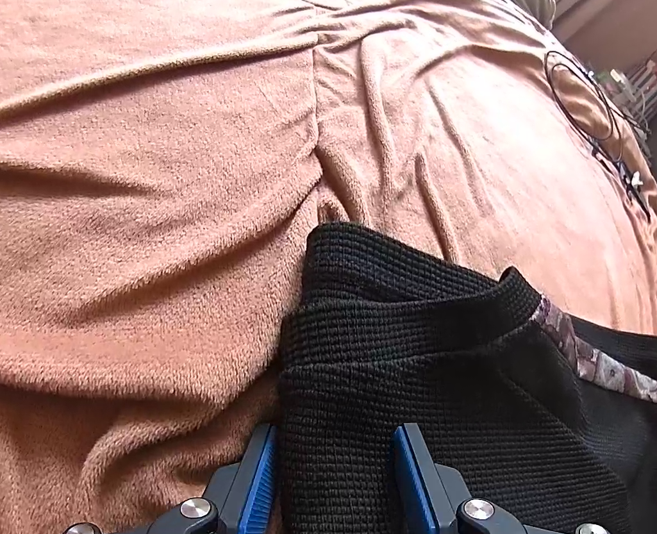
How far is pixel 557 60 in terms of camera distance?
21.04 inches

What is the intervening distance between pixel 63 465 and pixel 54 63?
18.2 centimetres

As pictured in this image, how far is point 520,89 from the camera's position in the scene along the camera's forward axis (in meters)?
0.424

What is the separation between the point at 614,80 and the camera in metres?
1.123

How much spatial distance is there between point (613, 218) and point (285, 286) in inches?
17.95

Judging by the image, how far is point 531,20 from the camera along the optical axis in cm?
69.4

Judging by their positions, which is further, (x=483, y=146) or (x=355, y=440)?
(x=483, y=146)

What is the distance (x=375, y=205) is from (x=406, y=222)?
0.061ft

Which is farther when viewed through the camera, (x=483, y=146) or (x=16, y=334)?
(x=483, y=146)

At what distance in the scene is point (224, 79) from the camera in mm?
182

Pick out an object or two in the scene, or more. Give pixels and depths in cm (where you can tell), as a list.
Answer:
- coiled black cable [587, 104]
- small black knit garment [433, 399]: 12.4 cm
- brown blanket [106, 175]: 12.4 cm
- floral patterned band [606, 367]

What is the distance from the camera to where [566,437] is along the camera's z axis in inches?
5.37

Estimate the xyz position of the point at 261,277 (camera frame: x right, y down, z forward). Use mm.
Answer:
(-23, 4, 136)

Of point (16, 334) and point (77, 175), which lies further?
point (77, 175)

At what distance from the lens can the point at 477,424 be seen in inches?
5.02

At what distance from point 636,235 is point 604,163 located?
13.5cm

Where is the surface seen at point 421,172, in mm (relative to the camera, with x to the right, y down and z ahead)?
(51, -54, 213)

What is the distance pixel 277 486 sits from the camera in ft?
0.341
